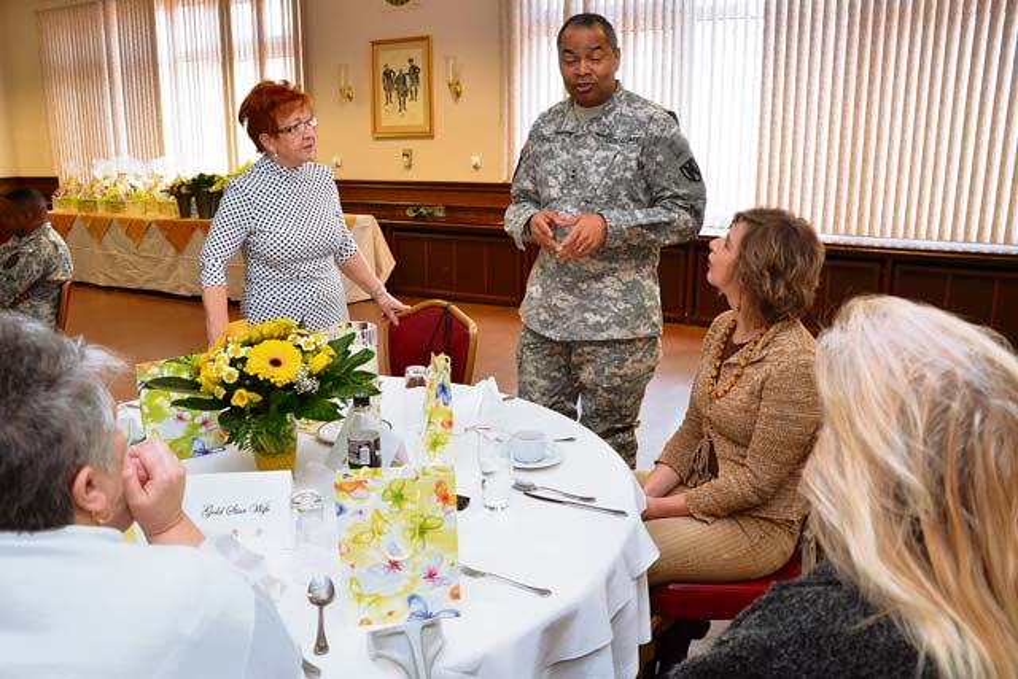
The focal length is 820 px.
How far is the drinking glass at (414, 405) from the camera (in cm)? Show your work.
Edge pixels: (420, 365), (415, 441)
Actual span ≈ 19.1 cm
Apparent span = √((420 - 415)² + (441 - 365)²) = 76 px
Depth = focal length × actual span / apparent span = 820 × 19.1 / 76 = 206.1 cm
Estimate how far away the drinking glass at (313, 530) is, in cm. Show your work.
Edge pixels: (307, 488), (318, 578)
Actual span ≈ 15.6 cm
Apparent span = √((318 - 307)² + (578 - 488)²) = 91 px
Depth = focal length × actual span / apparent span = 820 × 15.6 / 91 = 140.6 cm
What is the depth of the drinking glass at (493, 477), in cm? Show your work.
Edge pixels: (491, 435), (498, 511)
Actual span ≈ 15.1 cm
Apparent span = √((498 - 491)² + (511 - 435)²) = 76 px
Depth = focal length × actual span / apparent span = 820 × 15.1 / 76 = 162.9 cm
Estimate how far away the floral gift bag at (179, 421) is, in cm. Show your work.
Edge pixels: (165, 359), (188, 459)
Actual span ≈ 22.2 cm
Apparent span = √((188 - 165)² + (459 - 359)²) = 103 px
Depth = focal length × actual span / apparent span = 820 × 22.2 / 103 = 176.7 cm
